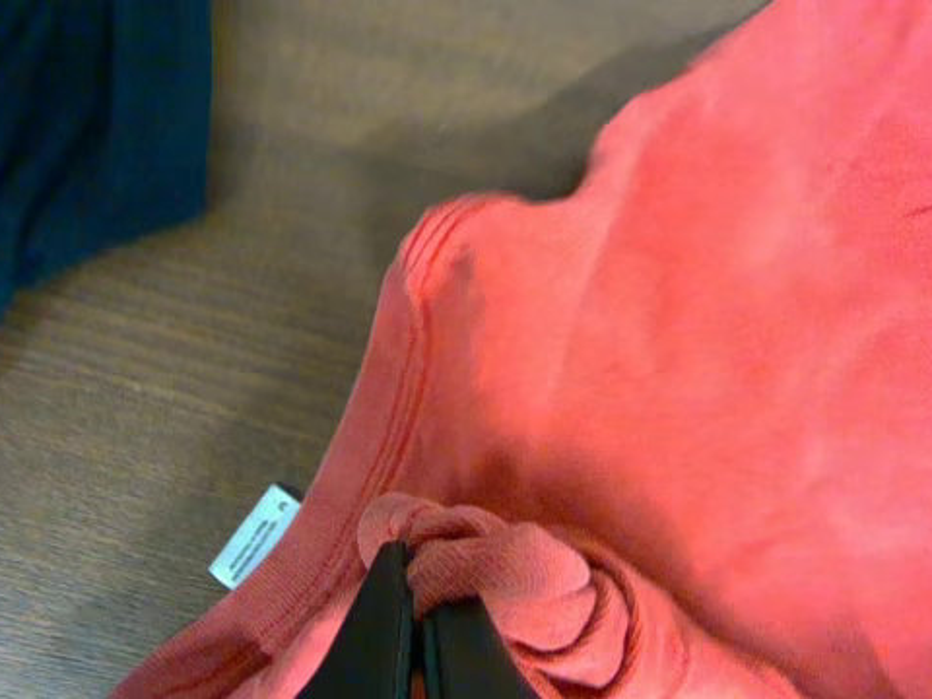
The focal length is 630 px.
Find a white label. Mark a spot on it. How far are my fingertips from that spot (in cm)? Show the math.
Where the fingertips would meet: at (417, 573), depth ≈ 9.5 cm
White label: at (253, 538), depth ≈ 20.2 cm
Forward = object depth - fingertip depth = 20.2 - 9.5 = 10.7 cm
Right of the fingertips ≈ -5.4 cm
Down from the fingertips ≈ 2.7 cm
Straight-line distance = √(forward² + right² + down²) = √(10.7² + (-5.4)² + 2.7²) = 12.3 cm
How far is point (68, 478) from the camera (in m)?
0.203
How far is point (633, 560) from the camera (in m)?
0.198
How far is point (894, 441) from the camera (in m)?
0.208
